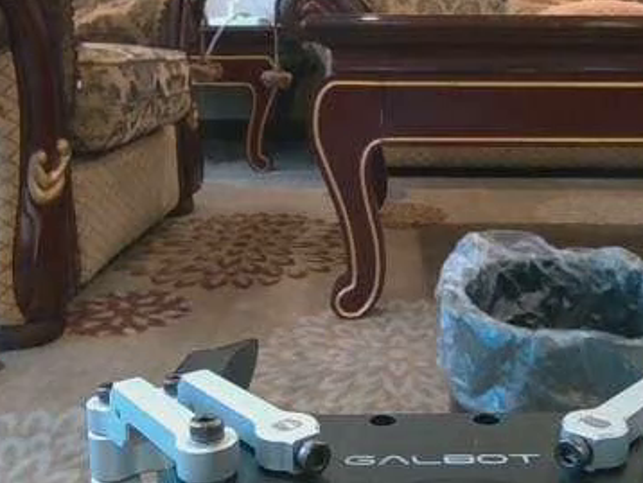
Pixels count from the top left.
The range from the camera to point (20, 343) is 116cm.
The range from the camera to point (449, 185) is 228cm.
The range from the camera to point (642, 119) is 111cm.
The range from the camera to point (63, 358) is 114cm.
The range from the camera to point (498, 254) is 70cm.
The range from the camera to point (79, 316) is 130cm.
